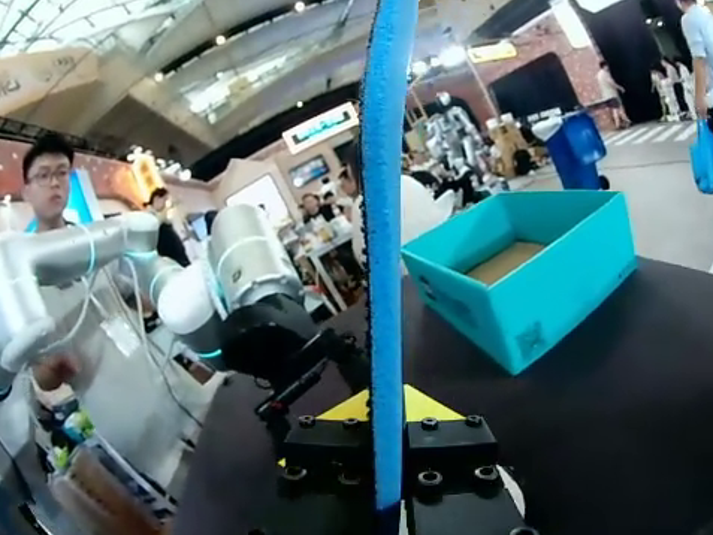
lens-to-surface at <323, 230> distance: 268.6 centimeters.
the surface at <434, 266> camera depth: 47.4 centimeters.
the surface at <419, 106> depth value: 574.1 centimeters.
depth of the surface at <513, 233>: 70.7 centimeters.
